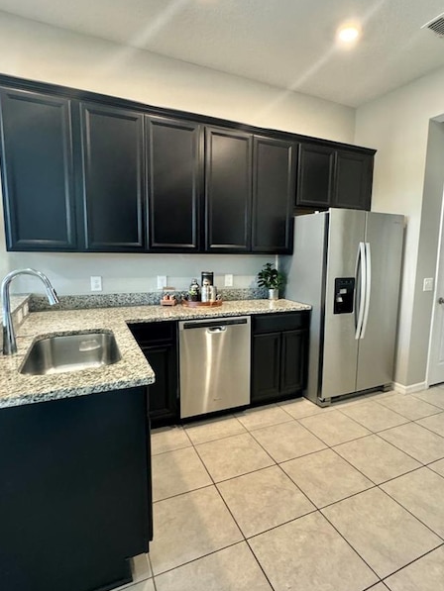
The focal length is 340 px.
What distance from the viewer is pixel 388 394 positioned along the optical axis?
331 centimetres

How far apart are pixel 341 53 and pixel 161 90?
5.17 ft

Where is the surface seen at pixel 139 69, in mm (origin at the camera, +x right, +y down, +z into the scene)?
(-683, -1921, 2949)

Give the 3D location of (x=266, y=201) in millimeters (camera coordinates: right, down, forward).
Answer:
(436, -895, 3181)

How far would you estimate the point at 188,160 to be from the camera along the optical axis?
2847 millimetres

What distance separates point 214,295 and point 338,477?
5.75 ft

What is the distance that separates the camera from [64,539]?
1409 millimetres

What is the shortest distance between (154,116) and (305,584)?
121 inches

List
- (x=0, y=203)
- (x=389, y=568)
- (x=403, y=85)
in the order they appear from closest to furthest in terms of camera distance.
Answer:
(x=389, y=568)
(x=0, y=203)
(x=403, y=85)

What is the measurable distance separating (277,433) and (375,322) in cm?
142

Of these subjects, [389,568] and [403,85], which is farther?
[403,85]

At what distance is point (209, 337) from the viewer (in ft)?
9.03

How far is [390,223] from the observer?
3048 millimetres

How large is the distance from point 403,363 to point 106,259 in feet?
9.93

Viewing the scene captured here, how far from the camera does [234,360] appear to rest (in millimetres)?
2865

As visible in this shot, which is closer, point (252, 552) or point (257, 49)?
point (252, 552)

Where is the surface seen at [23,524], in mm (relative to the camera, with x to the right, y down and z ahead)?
(-731, 856, 1343)

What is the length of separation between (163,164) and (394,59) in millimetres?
2182

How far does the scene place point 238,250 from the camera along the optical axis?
3.13 m

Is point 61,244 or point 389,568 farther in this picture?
point 61,244

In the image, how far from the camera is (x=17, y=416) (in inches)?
50.8

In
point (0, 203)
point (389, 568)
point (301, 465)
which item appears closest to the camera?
point (389, 568)

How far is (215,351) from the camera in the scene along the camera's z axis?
2.79 metres
